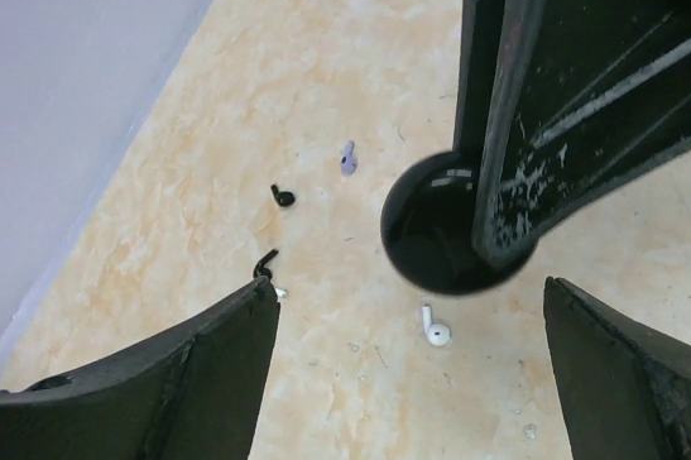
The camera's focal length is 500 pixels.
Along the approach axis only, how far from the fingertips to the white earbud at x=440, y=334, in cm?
9.0
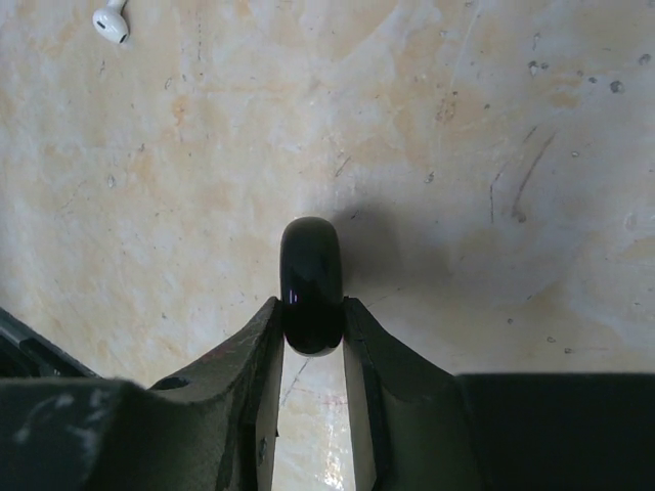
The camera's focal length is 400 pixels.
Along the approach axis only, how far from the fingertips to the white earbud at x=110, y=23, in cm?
13.4
